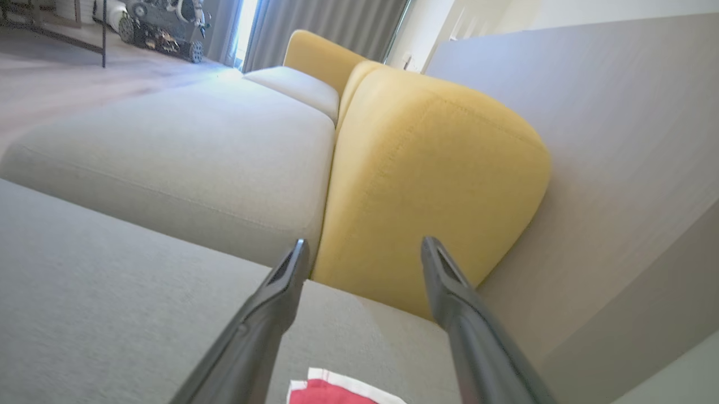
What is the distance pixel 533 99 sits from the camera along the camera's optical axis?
63.2cm

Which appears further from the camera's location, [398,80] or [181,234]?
[398,80]

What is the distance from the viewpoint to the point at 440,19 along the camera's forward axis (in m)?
1.595

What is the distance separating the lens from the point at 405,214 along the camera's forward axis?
1.469 feet

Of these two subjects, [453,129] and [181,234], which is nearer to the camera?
[453,129]

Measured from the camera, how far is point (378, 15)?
10.420ft

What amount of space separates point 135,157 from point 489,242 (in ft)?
2.103

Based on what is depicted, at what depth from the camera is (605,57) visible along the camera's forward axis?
48.4 centimetres

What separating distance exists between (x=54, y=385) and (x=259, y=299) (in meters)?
0.231

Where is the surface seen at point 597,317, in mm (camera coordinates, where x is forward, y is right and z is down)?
(346, 314, 152)

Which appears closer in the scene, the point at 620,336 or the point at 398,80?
the point at 620,336

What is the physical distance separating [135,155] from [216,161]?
0.133 m

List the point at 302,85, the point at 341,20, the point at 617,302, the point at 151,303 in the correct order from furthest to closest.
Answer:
1. the point at 341,20
2. the point at 302,85
3. the point at 617,302
4. the point at 151,303

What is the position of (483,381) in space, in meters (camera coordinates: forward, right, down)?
(0.059, 0.028, 0.040)

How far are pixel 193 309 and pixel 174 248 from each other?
111 mm

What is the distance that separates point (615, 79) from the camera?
448 millimetres

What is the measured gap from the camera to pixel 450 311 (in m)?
0.078

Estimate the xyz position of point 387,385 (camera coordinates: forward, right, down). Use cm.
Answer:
(28.4, 3.0, 19.8)

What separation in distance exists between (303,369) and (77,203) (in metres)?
0.472

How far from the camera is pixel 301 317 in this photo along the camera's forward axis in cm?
32.1

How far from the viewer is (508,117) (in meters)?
0.437

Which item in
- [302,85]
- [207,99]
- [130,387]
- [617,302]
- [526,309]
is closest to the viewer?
[130,387]

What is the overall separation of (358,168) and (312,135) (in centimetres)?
59.6
